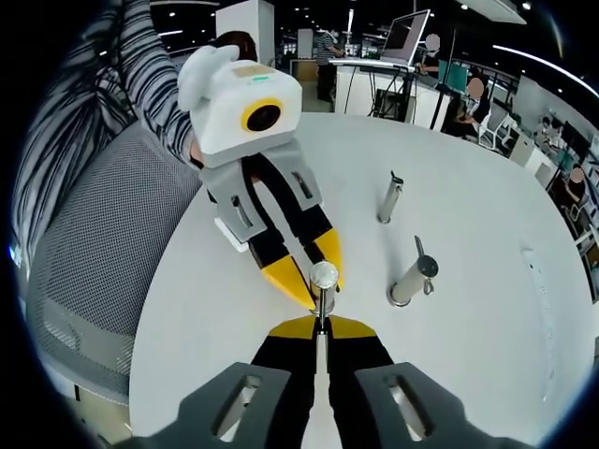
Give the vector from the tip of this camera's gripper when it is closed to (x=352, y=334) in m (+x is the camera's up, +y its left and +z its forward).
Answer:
(0.012, -0.015, -0.043)

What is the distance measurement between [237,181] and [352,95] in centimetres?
202.8

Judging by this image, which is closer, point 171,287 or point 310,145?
point 171,287

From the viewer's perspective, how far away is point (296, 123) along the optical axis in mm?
129

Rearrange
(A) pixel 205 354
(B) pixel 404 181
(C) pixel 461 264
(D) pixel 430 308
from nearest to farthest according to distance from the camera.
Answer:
(A) pixel 205 354 → (D) pixel 430 308 → (C) pixel 461 264 → (B) pixel 404 181

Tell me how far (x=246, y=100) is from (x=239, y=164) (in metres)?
0.057

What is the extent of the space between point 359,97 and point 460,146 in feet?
5.219

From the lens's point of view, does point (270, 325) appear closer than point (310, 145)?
Yes

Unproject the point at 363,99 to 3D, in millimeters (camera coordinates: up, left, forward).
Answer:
(1284, -512, 1617)

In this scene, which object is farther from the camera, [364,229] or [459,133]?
[459,133]

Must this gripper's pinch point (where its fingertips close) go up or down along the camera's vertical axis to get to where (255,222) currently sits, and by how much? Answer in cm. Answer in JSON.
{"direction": "up", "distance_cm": 6.6}

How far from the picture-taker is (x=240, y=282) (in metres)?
0.186

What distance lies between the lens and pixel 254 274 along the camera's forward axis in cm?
19.2

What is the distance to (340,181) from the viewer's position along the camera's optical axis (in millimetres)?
287

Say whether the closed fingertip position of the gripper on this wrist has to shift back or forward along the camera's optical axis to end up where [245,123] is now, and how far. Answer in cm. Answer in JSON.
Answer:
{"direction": "back", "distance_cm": 2.5}

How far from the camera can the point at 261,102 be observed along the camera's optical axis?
9.1 centimetres

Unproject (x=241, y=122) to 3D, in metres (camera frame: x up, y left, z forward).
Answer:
(0.062, 0.041, 0.098)

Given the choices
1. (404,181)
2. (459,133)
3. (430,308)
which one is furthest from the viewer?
(459,133)

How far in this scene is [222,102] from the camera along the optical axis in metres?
0.080

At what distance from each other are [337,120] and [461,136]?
2.117m

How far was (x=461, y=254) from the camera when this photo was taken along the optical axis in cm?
20.3

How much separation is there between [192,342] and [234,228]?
128mm

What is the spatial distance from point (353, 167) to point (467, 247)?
0.711 feet

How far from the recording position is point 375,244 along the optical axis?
0.707 feet

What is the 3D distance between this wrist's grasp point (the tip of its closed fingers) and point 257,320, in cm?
6.8

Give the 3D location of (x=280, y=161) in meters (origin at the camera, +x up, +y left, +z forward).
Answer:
(0.054, 0.025, 0.151)

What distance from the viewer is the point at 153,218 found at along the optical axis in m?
0.218
